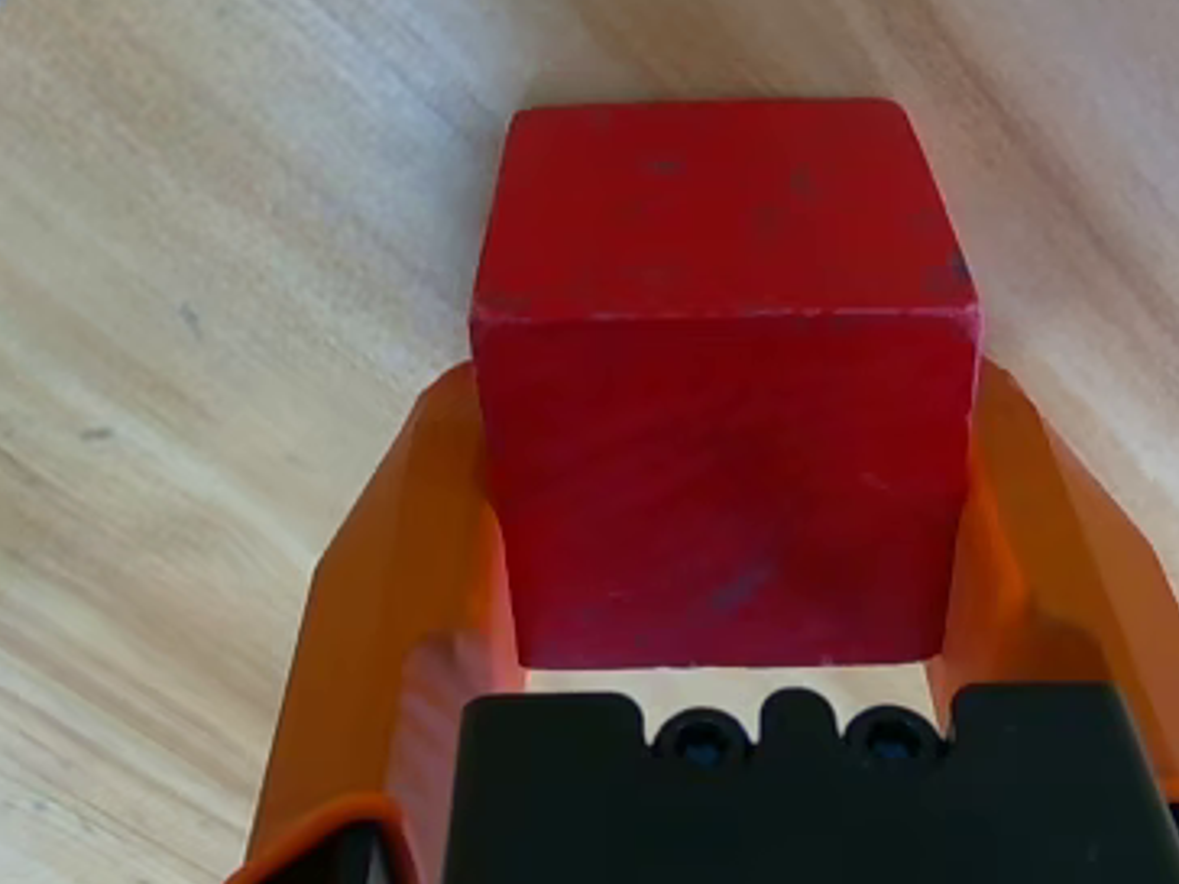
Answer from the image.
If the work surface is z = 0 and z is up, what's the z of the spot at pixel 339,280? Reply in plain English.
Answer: It's 0.0 inches up.
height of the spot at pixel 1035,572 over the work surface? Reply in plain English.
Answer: Its height is 1.9 inches.
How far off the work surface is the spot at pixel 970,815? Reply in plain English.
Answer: Its height is 3.1 inches.
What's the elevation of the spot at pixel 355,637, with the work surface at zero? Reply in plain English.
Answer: It's 2.2 inches up.
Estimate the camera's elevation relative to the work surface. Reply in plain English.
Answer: It's 4.8 inches up.
